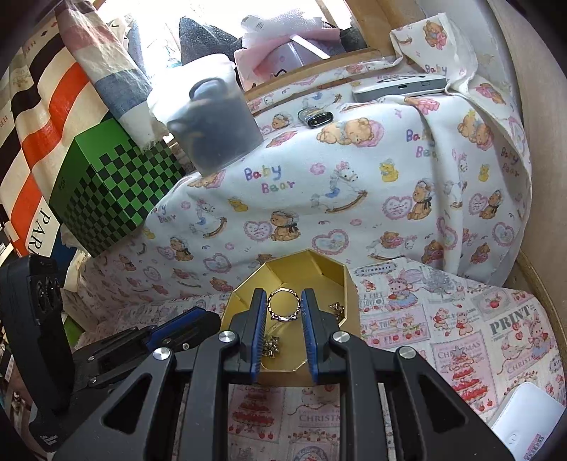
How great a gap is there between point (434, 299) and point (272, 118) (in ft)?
0.861

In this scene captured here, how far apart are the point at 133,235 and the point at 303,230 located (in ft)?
0.714

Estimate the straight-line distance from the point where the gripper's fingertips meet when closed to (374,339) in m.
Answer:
0.089

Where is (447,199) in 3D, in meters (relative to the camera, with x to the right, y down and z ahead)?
(0.135, -0.032, 0.140)

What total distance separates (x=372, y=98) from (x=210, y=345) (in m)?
0.209

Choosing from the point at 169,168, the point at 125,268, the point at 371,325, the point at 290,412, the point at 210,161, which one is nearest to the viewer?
the point at 290,412

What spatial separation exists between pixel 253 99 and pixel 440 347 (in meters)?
0.339

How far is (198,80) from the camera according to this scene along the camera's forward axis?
136 millimetres

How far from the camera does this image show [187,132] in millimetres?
168

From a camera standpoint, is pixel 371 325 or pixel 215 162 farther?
pixel 215 162

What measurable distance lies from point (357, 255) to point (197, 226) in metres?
0.169

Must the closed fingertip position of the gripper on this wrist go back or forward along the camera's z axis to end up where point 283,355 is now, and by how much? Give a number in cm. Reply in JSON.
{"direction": "forward", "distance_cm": 4.2}

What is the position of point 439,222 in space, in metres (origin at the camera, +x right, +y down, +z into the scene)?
(0.152, -0.016, 0.173)

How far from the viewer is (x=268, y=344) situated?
7.04 inches

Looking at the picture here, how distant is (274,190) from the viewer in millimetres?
174

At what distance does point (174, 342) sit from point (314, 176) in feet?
0.509

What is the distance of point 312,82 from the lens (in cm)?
20.6

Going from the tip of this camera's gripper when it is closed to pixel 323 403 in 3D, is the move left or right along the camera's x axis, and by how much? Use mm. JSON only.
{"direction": "right", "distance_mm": 28}

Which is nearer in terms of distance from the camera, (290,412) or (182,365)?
(182,365)

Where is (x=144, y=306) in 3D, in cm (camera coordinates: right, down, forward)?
(-27.3, 13.1, 34.6)

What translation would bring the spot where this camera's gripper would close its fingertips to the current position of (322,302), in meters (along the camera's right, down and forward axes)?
(0.035, 0.024, 0.070)

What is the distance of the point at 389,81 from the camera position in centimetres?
14.5

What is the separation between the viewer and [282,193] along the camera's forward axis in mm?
174

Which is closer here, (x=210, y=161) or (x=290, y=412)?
(x=290, y=412)

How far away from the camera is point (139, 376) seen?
0.052 meters

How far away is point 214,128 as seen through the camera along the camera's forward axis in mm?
168

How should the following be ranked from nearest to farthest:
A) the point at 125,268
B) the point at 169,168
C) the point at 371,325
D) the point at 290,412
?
the point at 290,412
the point at 371,325
the point at 169,168
the point at 125,268
